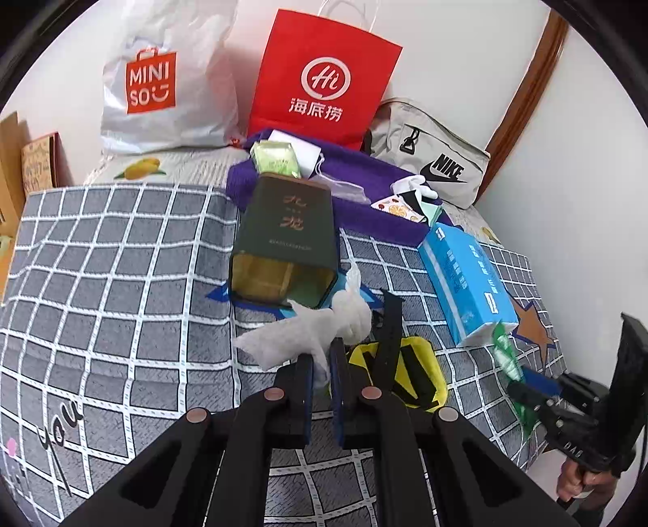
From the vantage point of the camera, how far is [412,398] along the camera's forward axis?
17.8cm

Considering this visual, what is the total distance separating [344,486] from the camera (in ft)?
0.439

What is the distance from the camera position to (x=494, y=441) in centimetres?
17.8

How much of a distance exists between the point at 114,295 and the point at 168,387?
0.100 metres

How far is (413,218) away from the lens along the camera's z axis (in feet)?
1.185

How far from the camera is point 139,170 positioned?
0.884 ft

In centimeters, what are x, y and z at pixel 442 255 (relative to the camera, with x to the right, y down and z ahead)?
(15.5, -3.4, 28.7)

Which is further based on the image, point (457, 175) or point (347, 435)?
point (457, 175)

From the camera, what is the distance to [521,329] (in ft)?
1.024

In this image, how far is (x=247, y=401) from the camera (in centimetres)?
7.3

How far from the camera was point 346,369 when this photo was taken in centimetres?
9.5

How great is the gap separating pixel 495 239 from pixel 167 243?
689 mm

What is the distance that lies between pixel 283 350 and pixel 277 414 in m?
0.048

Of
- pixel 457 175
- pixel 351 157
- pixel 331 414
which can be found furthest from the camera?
pixel 457 175

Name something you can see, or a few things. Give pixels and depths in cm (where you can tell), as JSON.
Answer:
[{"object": "dark green tin box", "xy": [286, 239], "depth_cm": 18.1}, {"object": "red paper bag", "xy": [324, 81], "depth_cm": 32.7}, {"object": "grey Nike bag", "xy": [433, 158], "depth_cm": 44.7}, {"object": "white Miniso bag", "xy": [162, 81]}, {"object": "purple towel", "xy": [378, 221], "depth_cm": 30.5}, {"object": "crumpled white tissue", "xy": [308, 328], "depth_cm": 12.7}]

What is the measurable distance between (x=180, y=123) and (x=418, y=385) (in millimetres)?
444

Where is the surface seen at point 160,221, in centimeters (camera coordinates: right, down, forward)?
(-17.0, -6.5, 22.1)

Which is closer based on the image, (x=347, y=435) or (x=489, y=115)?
(x=347, y=435)
